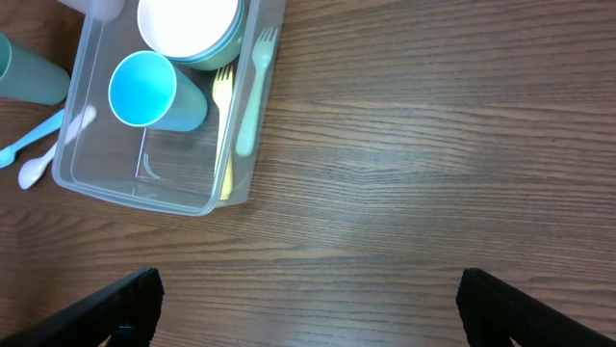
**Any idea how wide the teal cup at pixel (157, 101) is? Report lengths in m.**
0.10 m

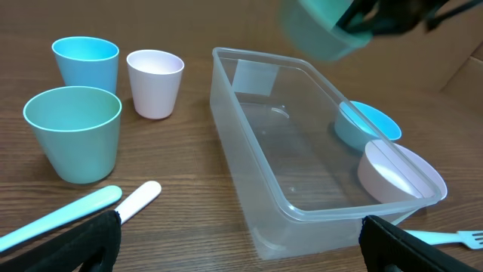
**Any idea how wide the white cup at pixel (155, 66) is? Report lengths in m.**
0.06 m

